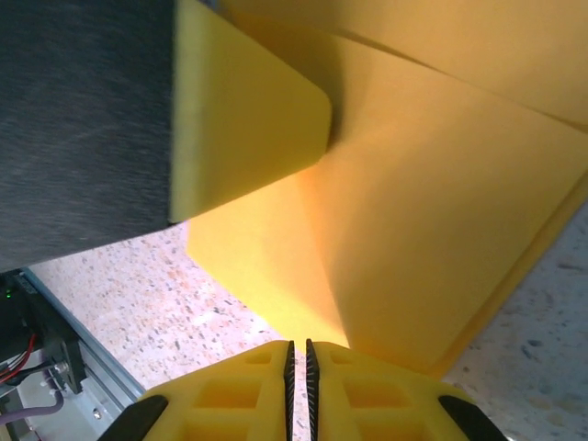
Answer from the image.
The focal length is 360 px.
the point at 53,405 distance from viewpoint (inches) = 14.6
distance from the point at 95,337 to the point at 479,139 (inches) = 11.2
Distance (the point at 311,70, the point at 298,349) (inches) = 3.3
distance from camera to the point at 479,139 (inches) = 2.6
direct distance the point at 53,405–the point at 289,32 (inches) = 17.5
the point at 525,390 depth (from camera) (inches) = 2.9
